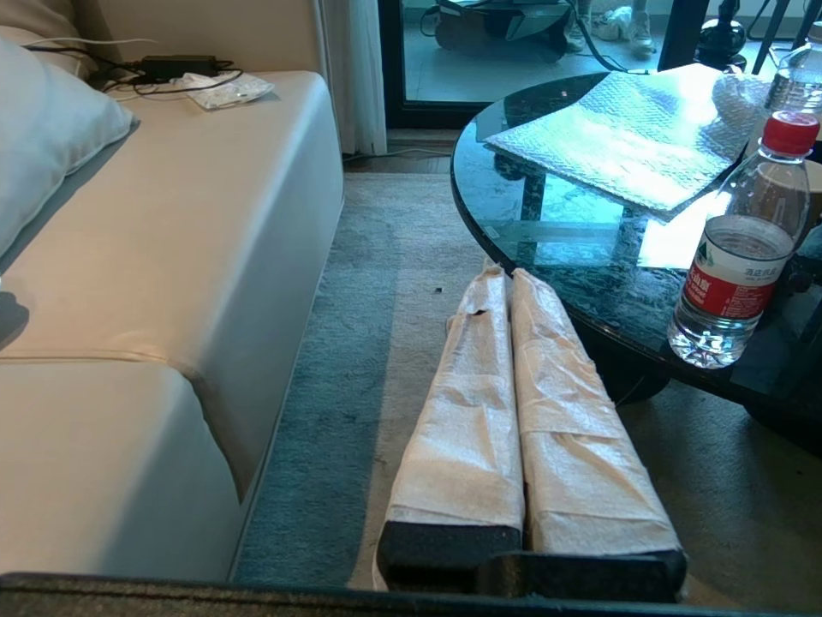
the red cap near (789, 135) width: 0.033 m
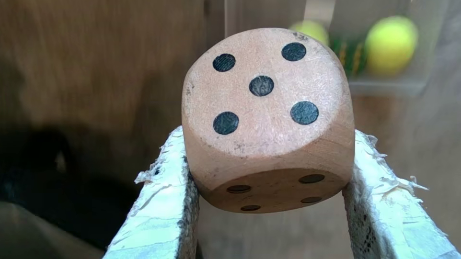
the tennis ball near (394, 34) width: 0.065 m
